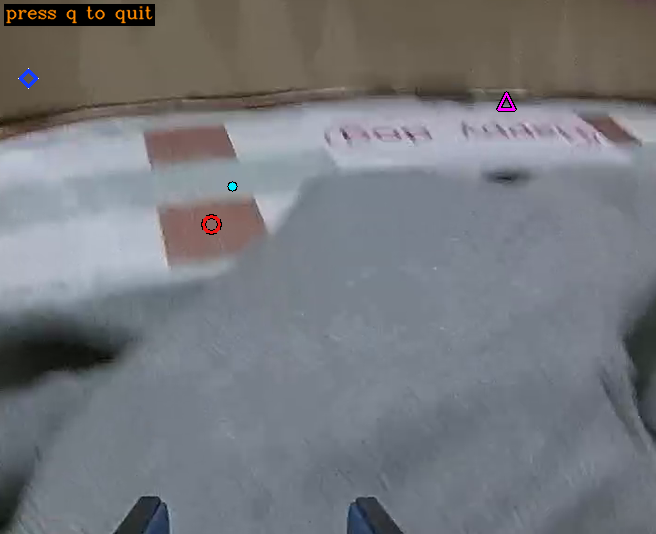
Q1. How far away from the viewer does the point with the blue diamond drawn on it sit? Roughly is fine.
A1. 573 millimetres.

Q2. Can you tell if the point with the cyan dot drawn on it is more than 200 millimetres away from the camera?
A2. Yes.

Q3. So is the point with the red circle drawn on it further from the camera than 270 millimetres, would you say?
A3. Yes.

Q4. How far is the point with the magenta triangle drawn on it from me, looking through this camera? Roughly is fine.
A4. 704 millimetres.

